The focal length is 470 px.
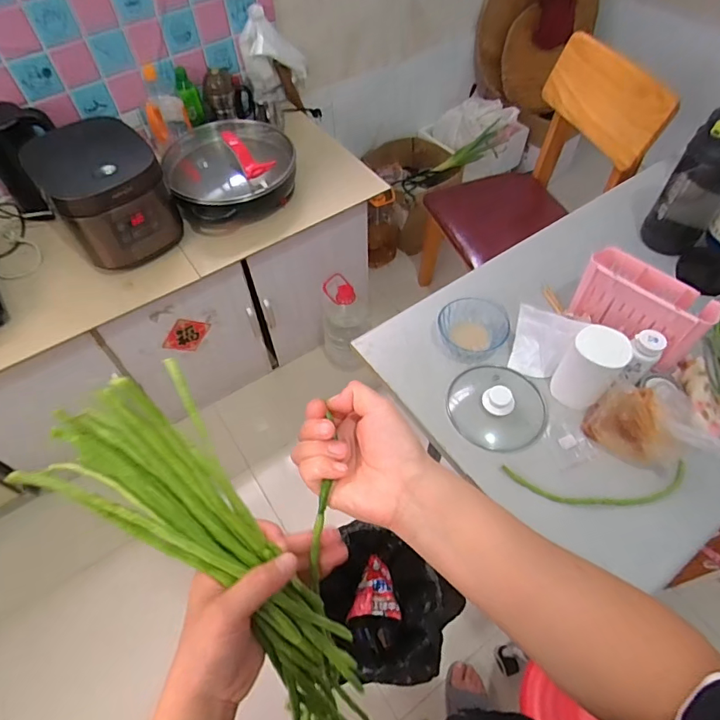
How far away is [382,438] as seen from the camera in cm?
33.1

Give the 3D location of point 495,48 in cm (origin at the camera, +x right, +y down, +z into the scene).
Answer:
(61.6, -141.7, 213.1)

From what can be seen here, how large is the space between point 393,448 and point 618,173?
4.615 ft

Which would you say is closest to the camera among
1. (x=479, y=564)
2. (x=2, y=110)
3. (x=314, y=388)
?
(x=479, y=564)

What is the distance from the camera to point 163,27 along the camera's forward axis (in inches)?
53.59

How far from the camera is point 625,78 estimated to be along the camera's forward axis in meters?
1.253

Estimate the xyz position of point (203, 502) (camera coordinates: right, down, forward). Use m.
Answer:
(-0.109, 0.100, 0.327)

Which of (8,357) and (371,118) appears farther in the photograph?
(371,118)

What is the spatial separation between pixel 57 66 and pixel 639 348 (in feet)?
5.182

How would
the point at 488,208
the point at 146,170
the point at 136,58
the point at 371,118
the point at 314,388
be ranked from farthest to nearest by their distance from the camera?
the point at 371,118 > the point at 314,388 > the point at 488,208 > the point at 136,58 > the point at 146,170

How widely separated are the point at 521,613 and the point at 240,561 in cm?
19.6

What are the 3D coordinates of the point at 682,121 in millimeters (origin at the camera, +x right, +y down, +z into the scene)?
(1561, -1154, 2263)

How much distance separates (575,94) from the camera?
1.429 metres

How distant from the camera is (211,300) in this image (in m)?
1.414

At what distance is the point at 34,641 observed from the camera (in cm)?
134.0

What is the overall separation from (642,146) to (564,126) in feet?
1.232

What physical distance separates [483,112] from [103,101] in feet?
4.839

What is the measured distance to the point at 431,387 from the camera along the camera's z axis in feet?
2.766

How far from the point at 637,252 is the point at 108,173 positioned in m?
1.251

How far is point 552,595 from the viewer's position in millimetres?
304

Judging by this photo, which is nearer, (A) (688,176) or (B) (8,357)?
(A) (688,176)

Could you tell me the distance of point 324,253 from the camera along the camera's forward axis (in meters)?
1.549
